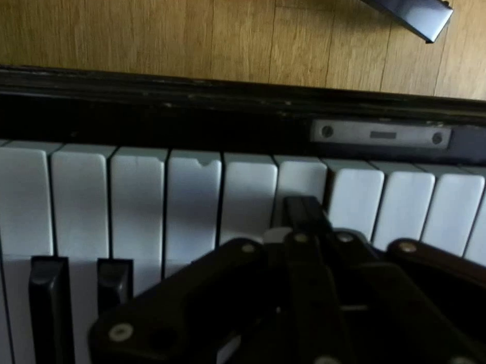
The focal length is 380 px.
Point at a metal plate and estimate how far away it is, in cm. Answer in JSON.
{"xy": [381, 135], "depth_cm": 18.0}
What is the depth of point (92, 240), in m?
0.164
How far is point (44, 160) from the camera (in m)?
0.152
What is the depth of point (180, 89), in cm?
18.5
